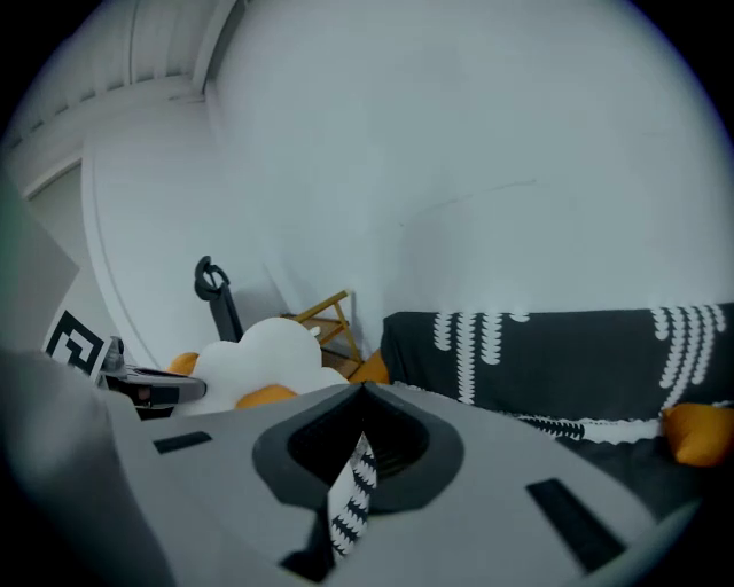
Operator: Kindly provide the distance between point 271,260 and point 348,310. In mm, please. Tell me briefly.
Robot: The real-world distance between point 271,260 and point 348,310 is approximately 634 mm.
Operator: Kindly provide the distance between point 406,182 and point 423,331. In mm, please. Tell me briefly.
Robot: The real-world distance between point 406,182 and point 423,331 is approximately 412 mm.
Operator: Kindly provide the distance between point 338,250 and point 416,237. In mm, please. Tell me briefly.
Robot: The real-world distance between point 338,250 and point 416,237 is approximately 305 mm.
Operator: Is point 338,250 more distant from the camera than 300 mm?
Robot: Yep.
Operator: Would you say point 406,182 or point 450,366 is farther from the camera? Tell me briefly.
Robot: Of the pair point 406,182 and point 450,366, the one farther out is point 450,366.
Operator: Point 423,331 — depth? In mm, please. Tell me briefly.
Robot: The camera is separated from point 423,331 by 496 mm.
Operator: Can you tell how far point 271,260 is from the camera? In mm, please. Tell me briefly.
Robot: From where the picture was taken, point 271,260 is about 996 mm away.
